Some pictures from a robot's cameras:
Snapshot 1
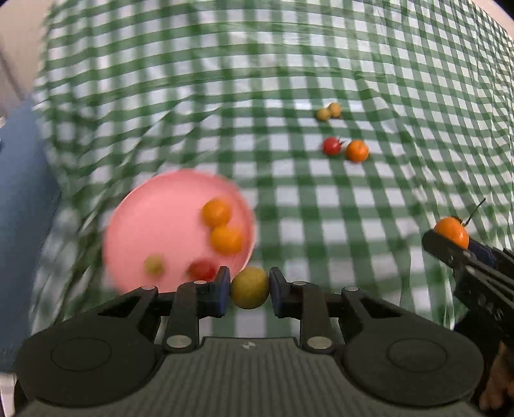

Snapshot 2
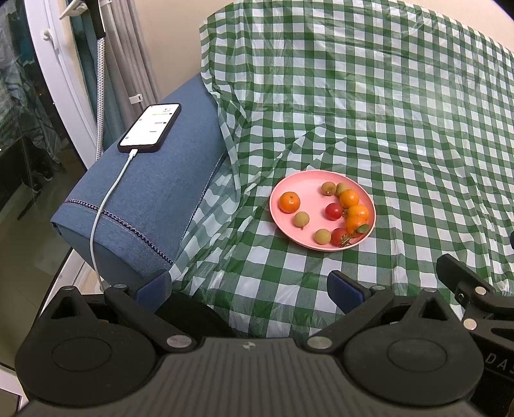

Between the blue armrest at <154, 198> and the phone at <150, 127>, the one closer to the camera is the blue armrest.
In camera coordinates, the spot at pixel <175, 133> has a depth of 38.9 centimeters.
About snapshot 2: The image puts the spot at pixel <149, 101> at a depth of 90.1 centimeters.
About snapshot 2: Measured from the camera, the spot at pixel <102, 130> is 64.3 centimeters away.
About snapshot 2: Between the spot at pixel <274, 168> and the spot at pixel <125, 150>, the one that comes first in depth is the spot at pixel <125, 150>.
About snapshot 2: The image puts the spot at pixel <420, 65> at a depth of 48.1 centimeters.
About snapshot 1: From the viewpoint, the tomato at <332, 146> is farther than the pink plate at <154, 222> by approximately 6.0 centimeters.
